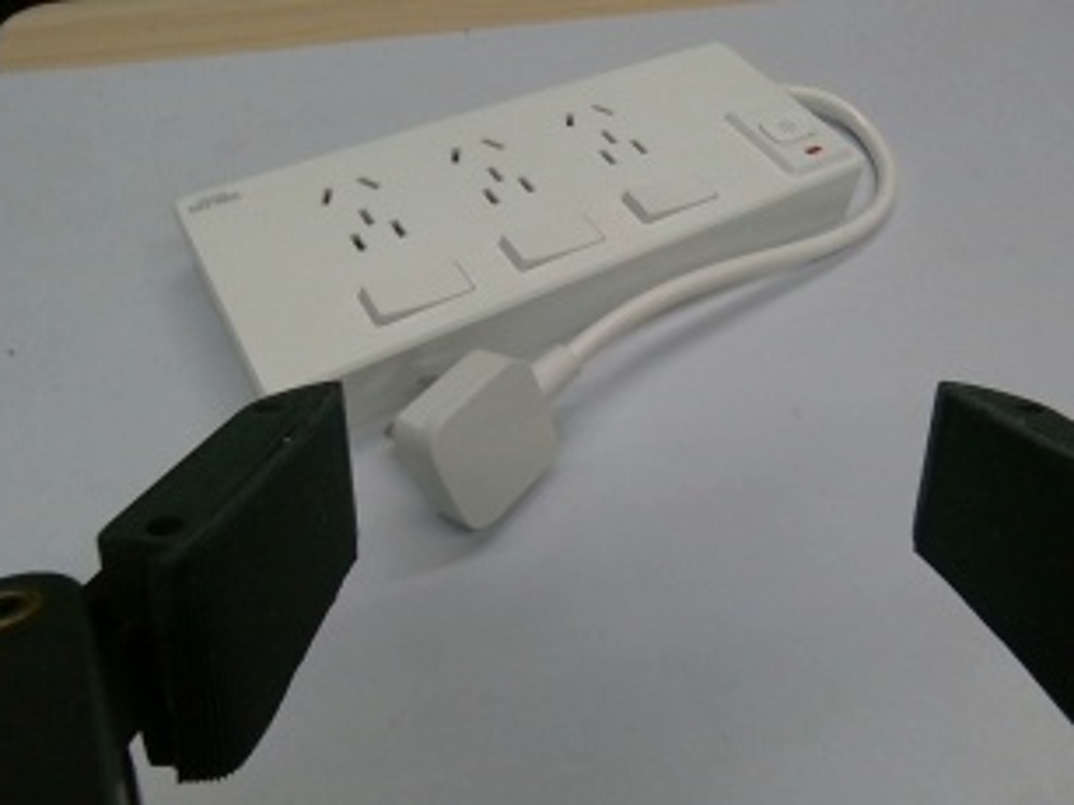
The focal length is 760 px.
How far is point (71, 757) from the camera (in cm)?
5.1
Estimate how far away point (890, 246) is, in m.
0.273
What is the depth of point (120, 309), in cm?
23.2
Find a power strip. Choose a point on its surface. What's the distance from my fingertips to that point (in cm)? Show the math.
Where the fingertips would meet: pixel (656, 463), depth ≈ 11.2 cm
Power strip: pixel (449, 239), depth ≈ 22.4 cm
Ahead = object depth - fingertip depth = 22.4 - 11.2 = 11.2 cm
Right of the fingertips ≈ -5.0 cm
Down from the fingertips ≈ -6.0 cm
Total distance = sqrt(ahead^2 + right^2 + down^2) = sqrt(11.2^2 + (-5.0)^2 + (-6.0)^2) = 13.7 cm
